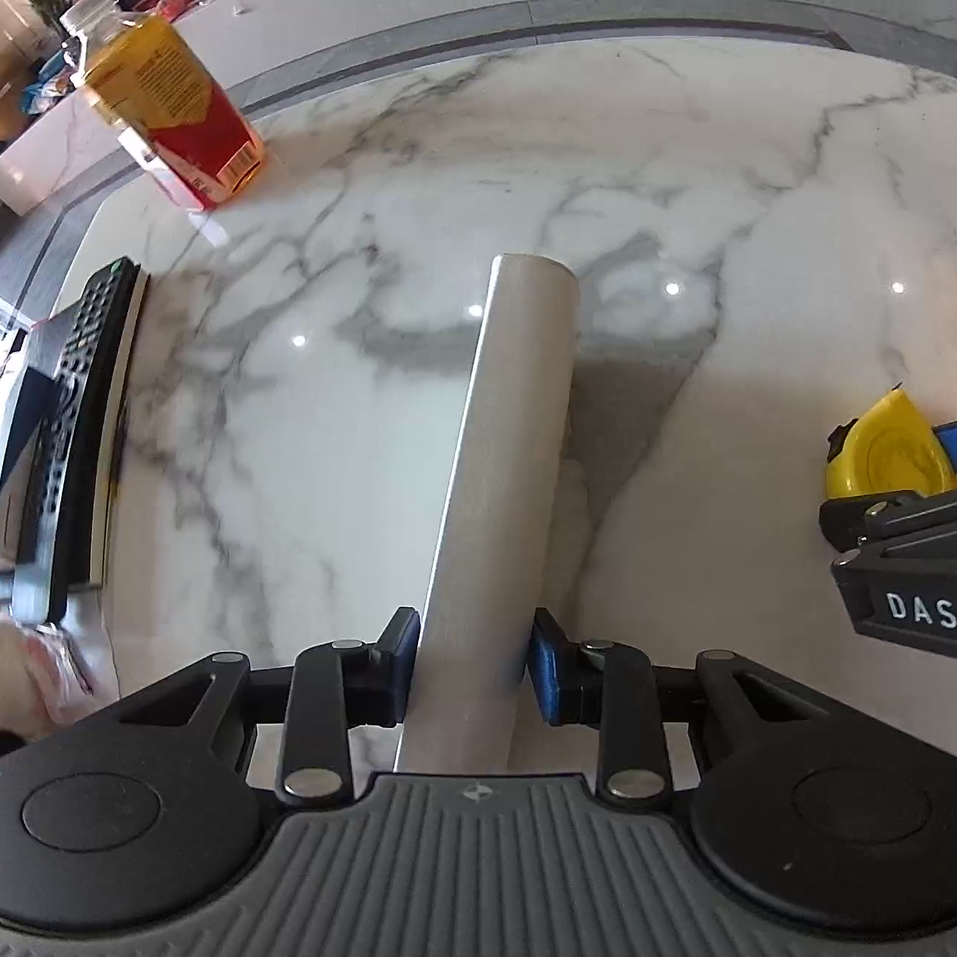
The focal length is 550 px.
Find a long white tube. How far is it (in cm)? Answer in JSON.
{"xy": [511, 456], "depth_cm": 13.4}
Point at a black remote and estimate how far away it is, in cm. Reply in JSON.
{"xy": [85, 411], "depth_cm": 23.1}
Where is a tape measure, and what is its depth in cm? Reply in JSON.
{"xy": [887, 456], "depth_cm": 13.9}
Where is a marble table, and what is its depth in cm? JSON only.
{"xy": [327, 441], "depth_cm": 21.3}
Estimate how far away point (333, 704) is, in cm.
8.0
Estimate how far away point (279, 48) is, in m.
1.042
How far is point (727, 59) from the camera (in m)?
0.235
